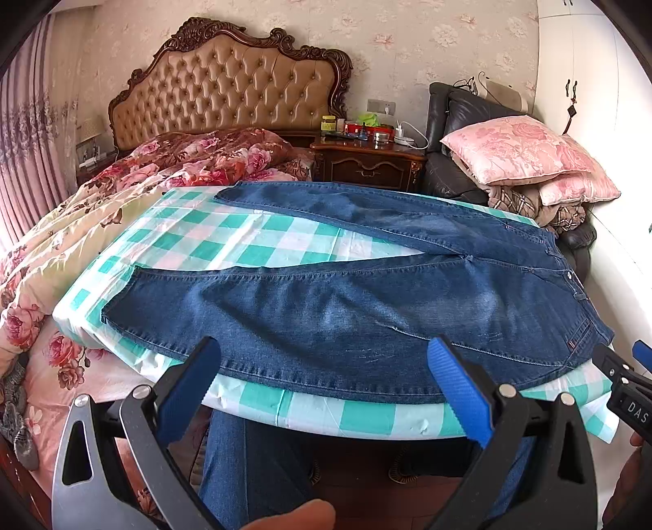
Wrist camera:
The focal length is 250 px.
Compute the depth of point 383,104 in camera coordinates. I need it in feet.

4.3

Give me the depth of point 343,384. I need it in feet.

0.8

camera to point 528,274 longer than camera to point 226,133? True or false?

False

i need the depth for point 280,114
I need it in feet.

4.5

